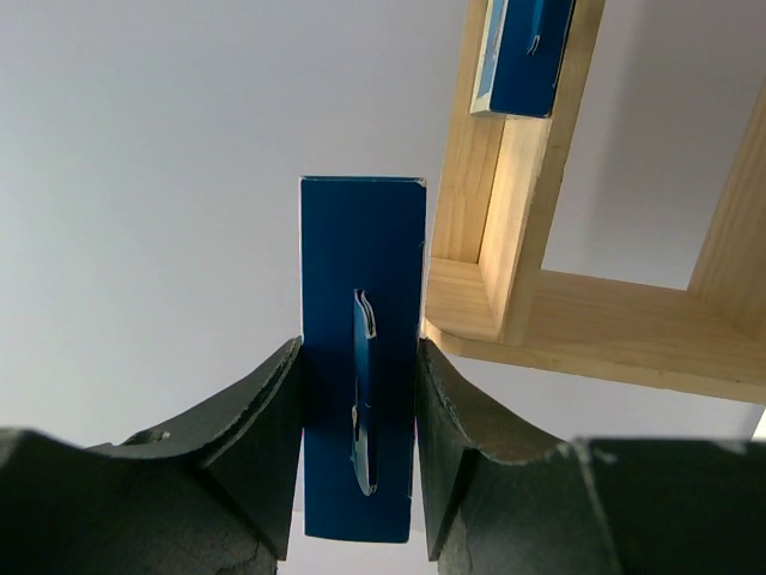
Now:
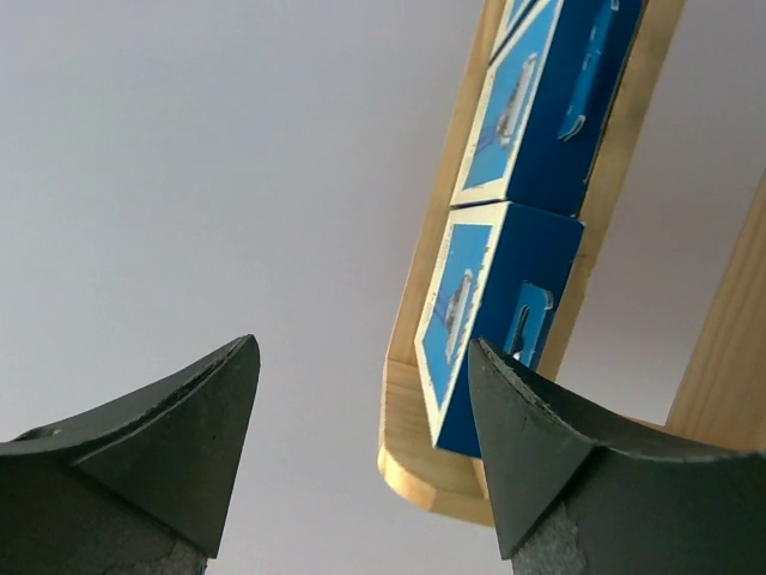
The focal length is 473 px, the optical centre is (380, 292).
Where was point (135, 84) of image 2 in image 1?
[185, 44]
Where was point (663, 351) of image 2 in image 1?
[696, 224]
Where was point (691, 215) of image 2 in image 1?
[721, 84]
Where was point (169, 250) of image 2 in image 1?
[238, 188]
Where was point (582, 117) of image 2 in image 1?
[537, 37]
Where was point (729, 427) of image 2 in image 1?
[736, 281]
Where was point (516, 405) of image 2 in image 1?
on the gripper
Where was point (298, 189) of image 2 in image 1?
[338, 117]
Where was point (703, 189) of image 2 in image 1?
[734, 55]
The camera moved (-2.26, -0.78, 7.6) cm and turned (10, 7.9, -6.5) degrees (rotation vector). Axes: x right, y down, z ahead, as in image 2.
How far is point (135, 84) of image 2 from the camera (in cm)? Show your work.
In image 1: (185, 44)
Lens distortion: small
With the camera's turn undone = (185, 44) rotated by (-10, -7.9, 6.5) degrees = (148, 106)
Shift in y = 106 − 84 = 22 px
Pixels from centre = 106 − 292 = -186 px
Depth = (focal length × move down − pixels from centre × move ahead) / shift = (473 × (-0.78) − (-186) × 7.6) / 22 = (-368.94 − (-1413.6)) / 22 = 1044.66 / 22 = 47.5 cm
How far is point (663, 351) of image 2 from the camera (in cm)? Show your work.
In image 1: (696, 224)
Lens distortion: small
With the camera's turn undone = (696, 224) rotated by (-10, -7.9, 6.5) degrees = (609, 339)
Shift in x = 609 − 663 = -54 px
Pixels from centre = 609 − 380 = 229 px
Depth = (focal length × move right − pixels from centre × move ahead) / shift = (473 × (-2.26) − 229 × 7.6) / (-54) = (-1068.98 − 1740.4) / (-54) = -2809.38 / (-54) = 52.0 cm
